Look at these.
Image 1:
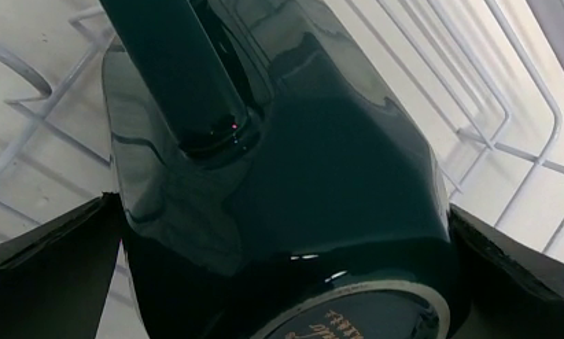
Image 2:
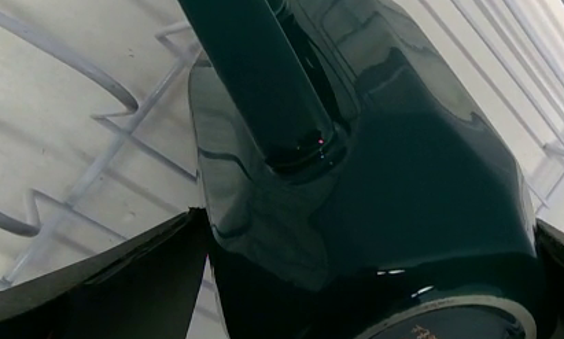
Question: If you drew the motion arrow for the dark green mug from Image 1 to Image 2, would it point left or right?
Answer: right

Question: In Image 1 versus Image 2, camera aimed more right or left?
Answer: right

